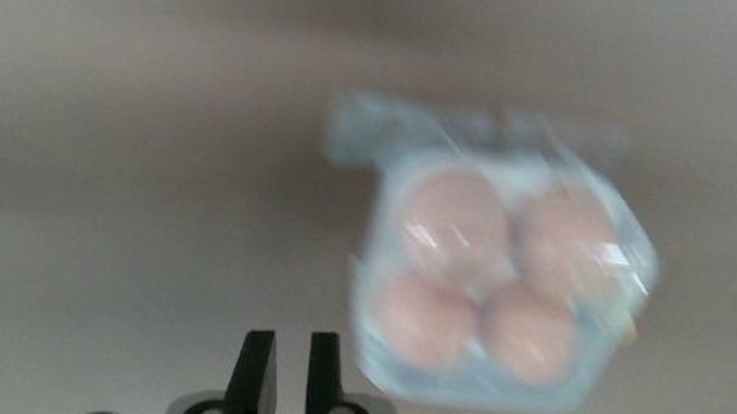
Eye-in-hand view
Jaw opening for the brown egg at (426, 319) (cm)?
4.2 centimetres.

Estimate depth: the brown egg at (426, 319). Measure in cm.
25.5 centimetres.

